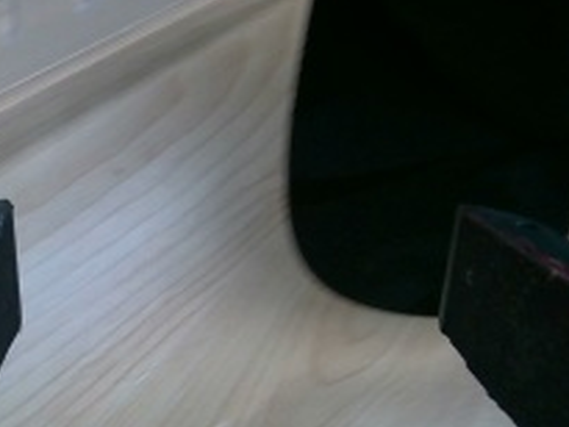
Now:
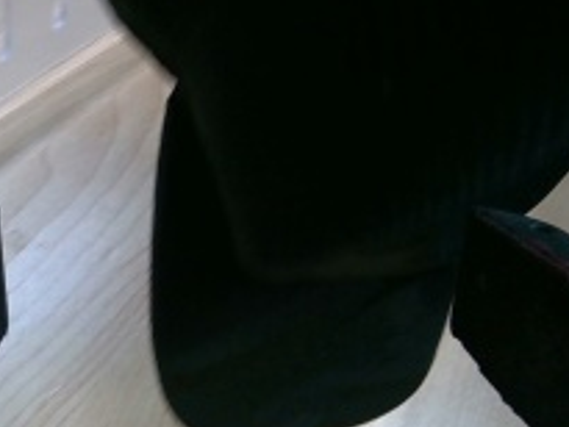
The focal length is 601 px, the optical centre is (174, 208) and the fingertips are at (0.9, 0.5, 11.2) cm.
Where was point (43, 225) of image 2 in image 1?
[173, 140]
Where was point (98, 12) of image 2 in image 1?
out of view
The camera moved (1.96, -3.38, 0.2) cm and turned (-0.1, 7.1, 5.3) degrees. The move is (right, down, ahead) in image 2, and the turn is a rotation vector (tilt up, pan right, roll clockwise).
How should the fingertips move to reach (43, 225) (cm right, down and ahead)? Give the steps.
Same point in image 1: (173, 140)
Lens distortion: small
Corrected for the turn = (173, 140) rotated by (0.1, -7.1, -5.3) degrees = (92, 142)
Shift in y = 142 − 225 = -83 px
Pixels from centre = 142 − 208 = -66 px
Depth = (focal length × move down − pixels from centre × move ahead) / shift = (601 × (-3.38) − (-66) × 0.2) / (-83) = (-2031.38 − (-13.2)) / (-83) = -2018.18 / (-83) = 24.3 cm
Right of the camera = (x − centre x) × depth / focal length = (43 − 174) × 24.3 / 601 = -5.3 cm
Down from the camera = (y − centre y) × depth / focal length = (225 − 208) × 24.3 / 601 = 0.7 cm
From the fingertips = (right, down, depth) − fingertips = (-5.3, 0.7, 24.3) − (0.9, 0.5, 11.2) = (-6.2, 0.2, 13.1) cm
Between the fingers? no
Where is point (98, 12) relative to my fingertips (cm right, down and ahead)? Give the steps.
Same point in image 1: out of view, so can't triangulate
Depth by eye ≈ 31.9 cm
Right of the camera = (x − centre x) × depth / focal length = (98 − 174) × 31.9 / 601 = -4.0 cm
Down from the camera = (y − centre y) × depth / focal length = (12 − 208) × 31.9 / 601 = -10.4 cm
From the fingertips = (right, down, depth) − fingertips = (-4.0, -10.4, 31.9) − (0.9, 0.5, 11.2) = (-4.9, -10.9, 20.7) cm
Between the fingers? no
